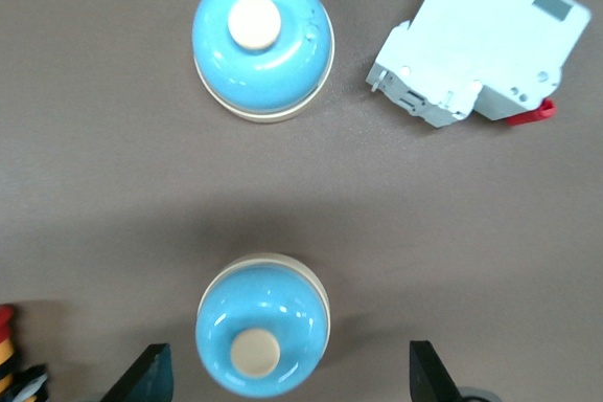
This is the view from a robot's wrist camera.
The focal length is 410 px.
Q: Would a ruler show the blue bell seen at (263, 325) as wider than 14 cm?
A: no
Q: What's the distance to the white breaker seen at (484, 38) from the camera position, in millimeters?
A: about 156 mm
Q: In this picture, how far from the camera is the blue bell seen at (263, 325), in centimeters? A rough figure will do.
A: about 17 cm
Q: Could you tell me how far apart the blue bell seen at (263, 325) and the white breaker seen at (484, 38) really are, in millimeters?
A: about 144 mm
